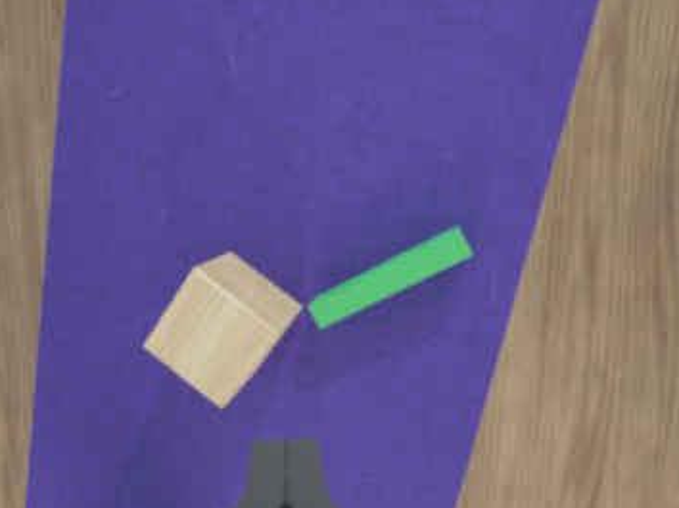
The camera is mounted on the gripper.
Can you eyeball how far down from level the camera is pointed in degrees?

77

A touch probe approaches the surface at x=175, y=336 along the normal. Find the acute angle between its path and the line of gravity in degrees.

0

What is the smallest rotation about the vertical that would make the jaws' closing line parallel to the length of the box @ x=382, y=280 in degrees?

29

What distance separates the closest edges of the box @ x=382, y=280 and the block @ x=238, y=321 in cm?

1.3

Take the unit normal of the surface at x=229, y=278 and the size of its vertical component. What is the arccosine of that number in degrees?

90

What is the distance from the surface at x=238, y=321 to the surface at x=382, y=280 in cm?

8.8

